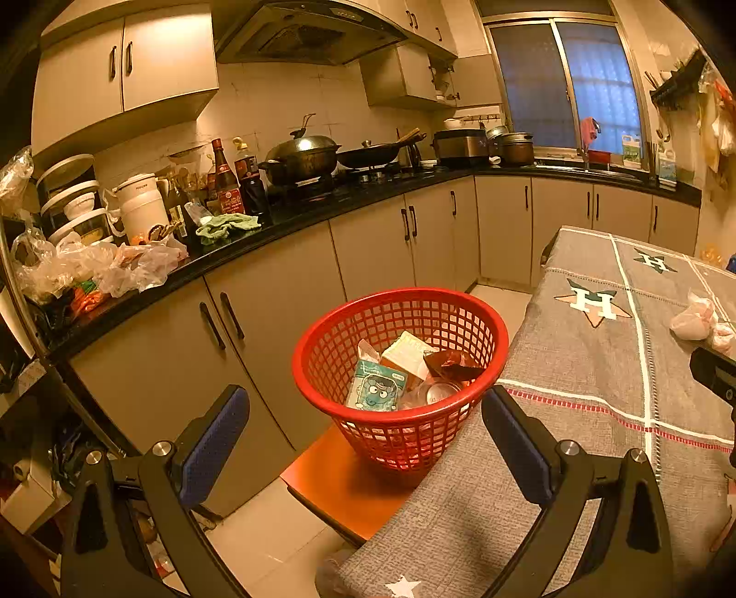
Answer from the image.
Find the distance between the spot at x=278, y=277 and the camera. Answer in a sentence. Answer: Judging by eye, the spot at x=278, y=277 is 27.8 inches from the camera.
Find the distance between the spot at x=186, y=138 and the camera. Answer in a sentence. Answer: Judging by eye, the spot at x=186, y=138 is 31.5 inches from the camera.
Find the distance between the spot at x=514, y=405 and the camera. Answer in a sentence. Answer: Judging by eye, the spot at x=514, y=405 is 3.4 inches from the camera.
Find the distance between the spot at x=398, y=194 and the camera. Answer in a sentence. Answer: Judging by eye, the spot at x=398, y=194 is 39.3 inches from the camera.
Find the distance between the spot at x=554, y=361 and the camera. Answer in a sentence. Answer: Judging by eye, the spot at x=554, y=361 is 7.7 inches from the camera.
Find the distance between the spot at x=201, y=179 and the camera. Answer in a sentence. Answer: Judging by eye, the spot at x=201, y=179 is 32.6 inches from the camera.
